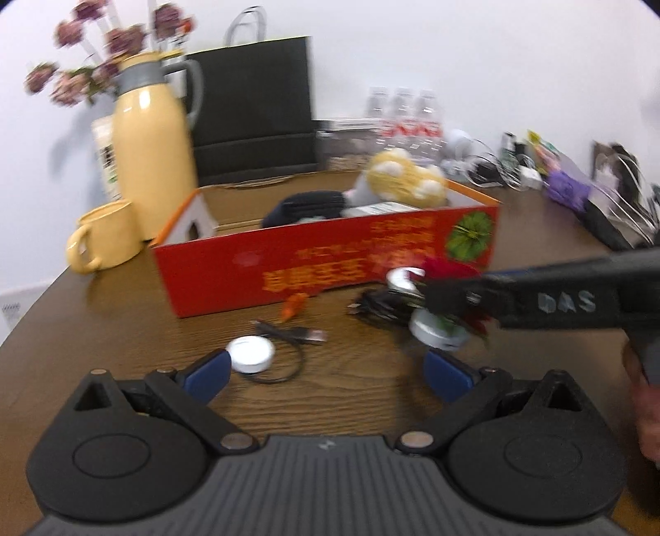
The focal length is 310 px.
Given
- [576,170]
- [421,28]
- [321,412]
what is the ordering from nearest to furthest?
[321,412] < [576,170] < [421,28]

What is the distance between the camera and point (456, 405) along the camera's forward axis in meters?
0.073

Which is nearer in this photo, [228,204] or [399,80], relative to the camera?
[228,204]

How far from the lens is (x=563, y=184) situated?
0.512 m

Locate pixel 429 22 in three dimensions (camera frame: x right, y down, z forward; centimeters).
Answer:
(25.5, -63.9, 54.8)

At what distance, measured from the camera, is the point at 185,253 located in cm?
22.2

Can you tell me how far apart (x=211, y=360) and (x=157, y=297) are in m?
0.211

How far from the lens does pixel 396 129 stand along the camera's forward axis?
0.634 metres

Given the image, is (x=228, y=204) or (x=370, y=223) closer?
(x=370, y=223)

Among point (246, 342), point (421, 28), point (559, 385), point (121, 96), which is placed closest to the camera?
point (559, 385)

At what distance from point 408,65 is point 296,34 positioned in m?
0.278

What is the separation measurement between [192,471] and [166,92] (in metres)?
0.524

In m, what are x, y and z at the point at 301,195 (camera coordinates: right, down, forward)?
(-0.025, -0.077, 0.291)

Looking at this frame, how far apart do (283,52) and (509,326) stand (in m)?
0.591

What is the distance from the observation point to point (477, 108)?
0.675 meters

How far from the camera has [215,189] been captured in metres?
0.414

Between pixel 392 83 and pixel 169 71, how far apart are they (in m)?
0.500

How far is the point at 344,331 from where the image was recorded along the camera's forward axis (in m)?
0.229

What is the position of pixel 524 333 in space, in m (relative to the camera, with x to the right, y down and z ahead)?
(0.157, 0.047, 0.207)

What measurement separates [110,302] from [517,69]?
107.5cm

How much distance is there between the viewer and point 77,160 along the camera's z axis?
0.552 meters

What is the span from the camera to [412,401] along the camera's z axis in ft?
0.548

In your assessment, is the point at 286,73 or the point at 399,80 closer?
the point at 286,73
